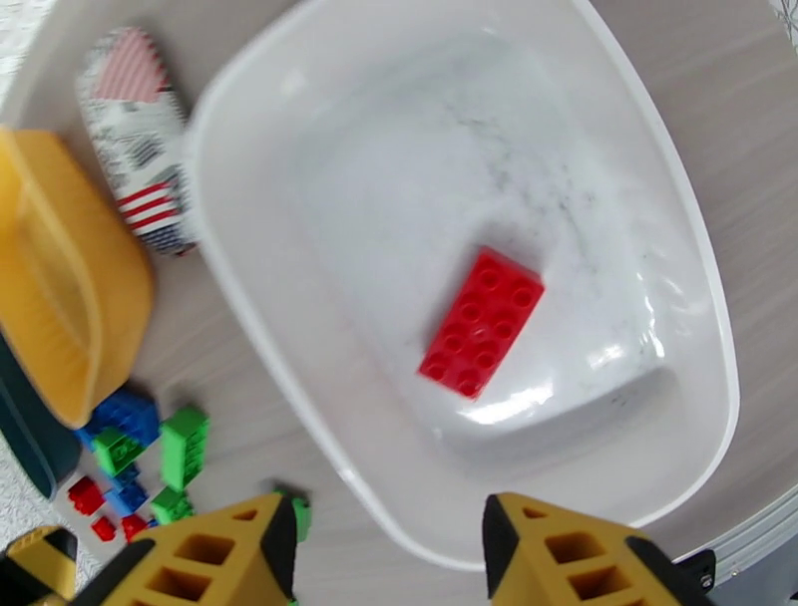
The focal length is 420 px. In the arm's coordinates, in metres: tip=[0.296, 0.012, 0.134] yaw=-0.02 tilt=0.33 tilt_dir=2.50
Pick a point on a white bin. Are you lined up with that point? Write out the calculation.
White bin: pixel (400, 180)
Spot straight below the gripper: (462, 354)
Offset right in the image ~ -0.031 m
Offset up in the image ~ 0.074 m
Image right, in the arm's axes = (cos(yaw), sin(yaw)) = (cos(-0.02), sin(-0.02)) = (1.000, -0.020)
Image up, in the arm's axes = (-sin(yaw), cos(yaw)) = (0.020, 1.000)
Move = offset right * image right + offset up * image up = -0.031 * (1.000, -0.020) + 0.074 * (0.020, 1.000) = (-0.030, 0.075) m
Target = tip + move = (0.296, 0.012) + (-0.030, 0.075) = (0.266, 0.087) m
Length of the move = sqrt((-0.030)**2 + 0.075**2) = 0.081 m
Lined up (within 0.02 m)? 0.081 >= 0.02, so no
